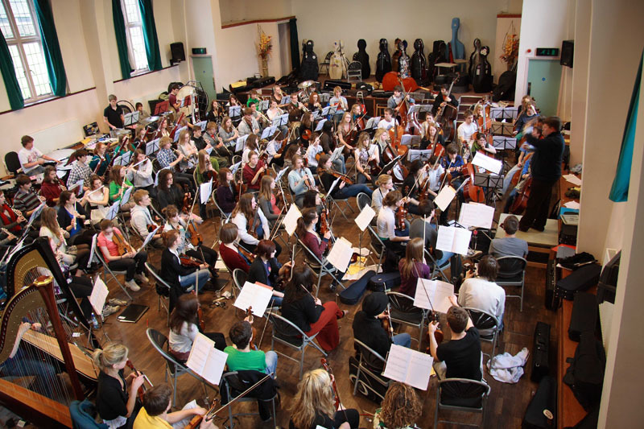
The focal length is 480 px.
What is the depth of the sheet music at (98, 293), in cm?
460.2
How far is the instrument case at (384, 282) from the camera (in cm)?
586.7
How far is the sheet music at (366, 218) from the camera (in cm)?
577.7
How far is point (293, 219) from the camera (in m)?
5.855
